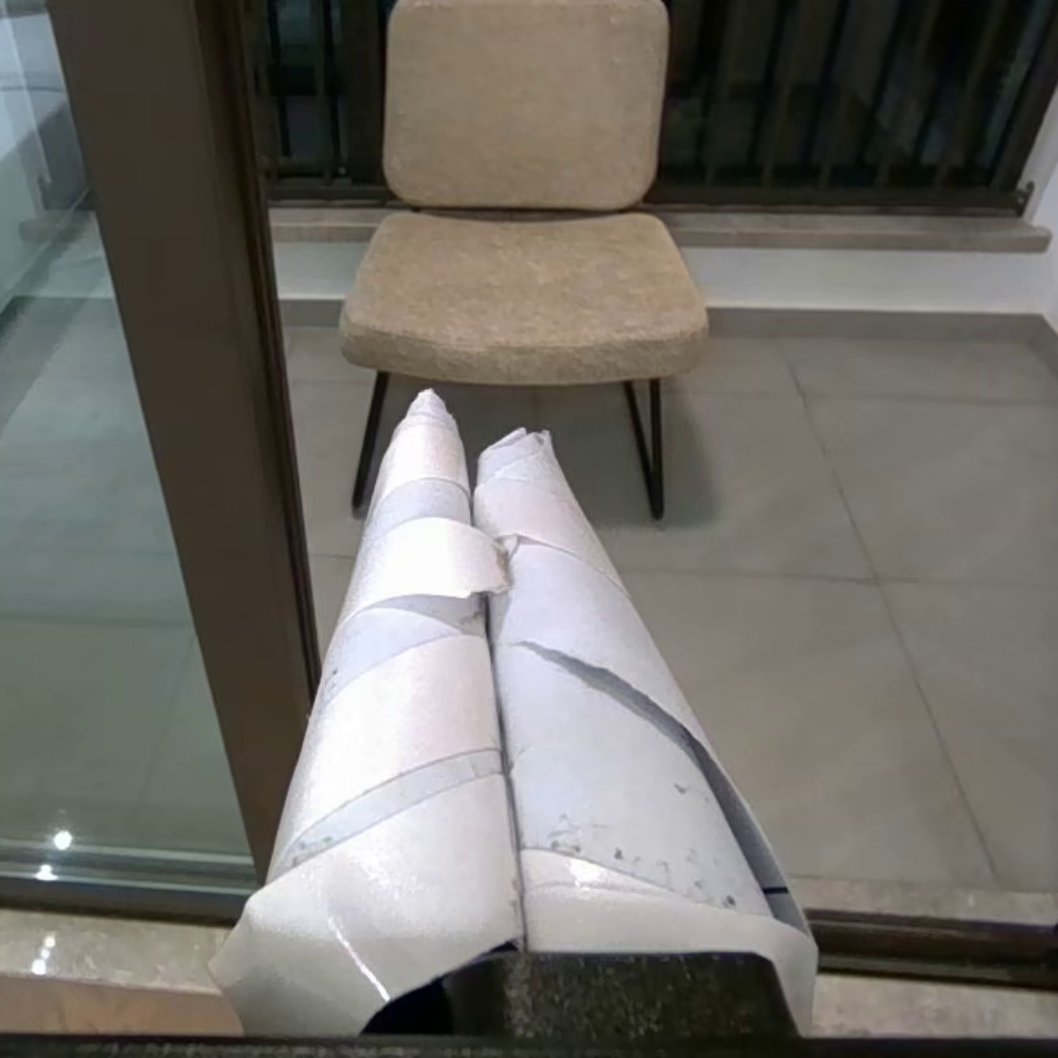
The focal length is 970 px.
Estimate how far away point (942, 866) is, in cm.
134.3
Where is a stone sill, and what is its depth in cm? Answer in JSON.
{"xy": [303, 222], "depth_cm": 232.9}
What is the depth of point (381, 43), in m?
2.138
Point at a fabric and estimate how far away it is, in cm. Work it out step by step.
Pixel: (519, 303)
Edge pixels: (349, 298), (701, 300)
Span in pixels = sqrt((701 - 349)**2 + (300 - 298)**2) = 352 px
Real span ~ 63.6 cm
Distance from the camera = focal length * real span / span in pixels = 970 * 63.6 / 352 = 175.3 cm
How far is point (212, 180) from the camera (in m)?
0.576
